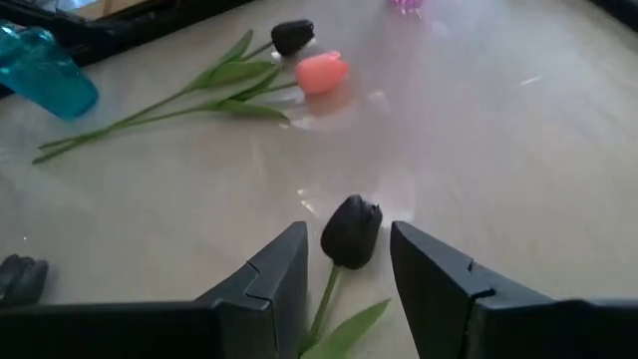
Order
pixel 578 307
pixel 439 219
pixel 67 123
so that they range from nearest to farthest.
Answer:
pixel 578 307 → pixel 439 219 → pixel 67 123

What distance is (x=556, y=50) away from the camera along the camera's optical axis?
0.279m

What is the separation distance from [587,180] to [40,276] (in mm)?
413

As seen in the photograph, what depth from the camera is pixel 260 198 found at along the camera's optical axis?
263 mm

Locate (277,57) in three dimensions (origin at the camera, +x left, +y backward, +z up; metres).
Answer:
(0.052, -0.351, 0.132)

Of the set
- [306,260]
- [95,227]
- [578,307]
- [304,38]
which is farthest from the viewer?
[304,38]

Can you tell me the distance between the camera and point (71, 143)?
35.3cm

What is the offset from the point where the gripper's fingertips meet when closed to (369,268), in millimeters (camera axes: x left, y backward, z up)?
(-19, -107, -42)

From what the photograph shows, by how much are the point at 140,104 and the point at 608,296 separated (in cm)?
43.9

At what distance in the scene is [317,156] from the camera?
27.3 centimetres

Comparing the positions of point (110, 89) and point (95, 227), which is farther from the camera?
point (110, 89)

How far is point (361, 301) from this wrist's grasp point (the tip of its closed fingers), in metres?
0.116

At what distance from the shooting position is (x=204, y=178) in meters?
0.286

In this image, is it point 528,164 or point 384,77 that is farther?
point 384,77

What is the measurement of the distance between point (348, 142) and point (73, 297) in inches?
9.97

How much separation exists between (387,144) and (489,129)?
0.263 ft

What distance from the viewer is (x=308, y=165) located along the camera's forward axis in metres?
0.270

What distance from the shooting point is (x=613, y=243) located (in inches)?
7.64

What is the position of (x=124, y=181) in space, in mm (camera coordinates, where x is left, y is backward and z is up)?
(192, -306, -3)

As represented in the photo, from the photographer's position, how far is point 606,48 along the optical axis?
10.59 inches

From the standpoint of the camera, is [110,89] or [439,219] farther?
[110,89]

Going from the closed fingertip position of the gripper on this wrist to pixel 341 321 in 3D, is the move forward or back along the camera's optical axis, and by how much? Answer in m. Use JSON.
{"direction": "forward", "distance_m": 0.095}

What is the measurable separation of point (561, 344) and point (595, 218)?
0.217m

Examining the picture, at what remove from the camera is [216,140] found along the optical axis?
307 mm

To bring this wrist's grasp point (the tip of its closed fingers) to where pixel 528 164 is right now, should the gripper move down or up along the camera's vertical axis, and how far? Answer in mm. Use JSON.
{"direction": "up", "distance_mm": 29}

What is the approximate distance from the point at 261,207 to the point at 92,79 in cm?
33.0

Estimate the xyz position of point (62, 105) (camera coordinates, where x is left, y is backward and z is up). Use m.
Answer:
(0.294, -0.357, 0.082)
